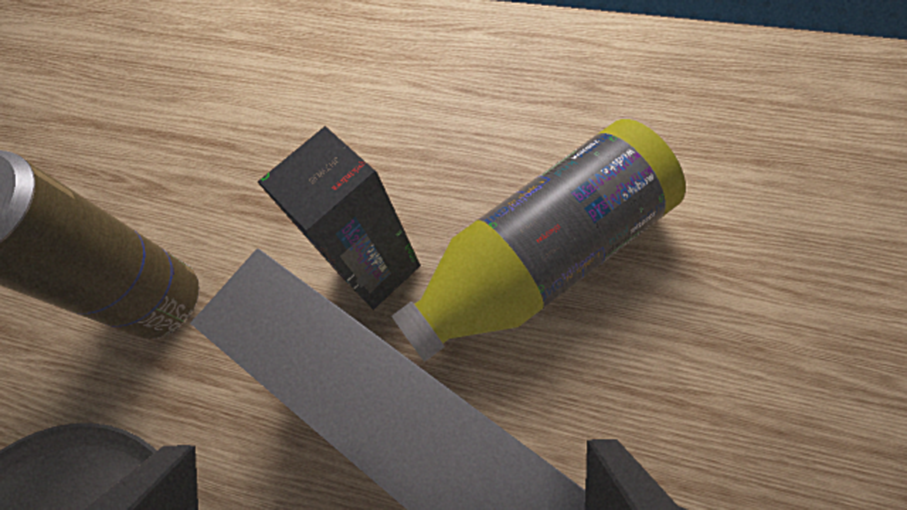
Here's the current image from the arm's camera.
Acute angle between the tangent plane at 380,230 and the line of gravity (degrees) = 0
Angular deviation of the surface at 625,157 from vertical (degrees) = 88
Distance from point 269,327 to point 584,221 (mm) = 156
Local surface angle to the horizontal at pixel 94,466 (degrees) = 0
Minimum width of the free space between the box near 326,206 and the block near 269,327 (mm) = 16
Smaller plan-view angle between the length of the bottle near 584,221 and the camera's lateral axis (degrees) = 36
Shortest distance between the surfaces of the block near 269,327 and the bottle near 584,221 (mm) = 8
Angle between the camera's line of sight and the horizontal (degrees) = 66
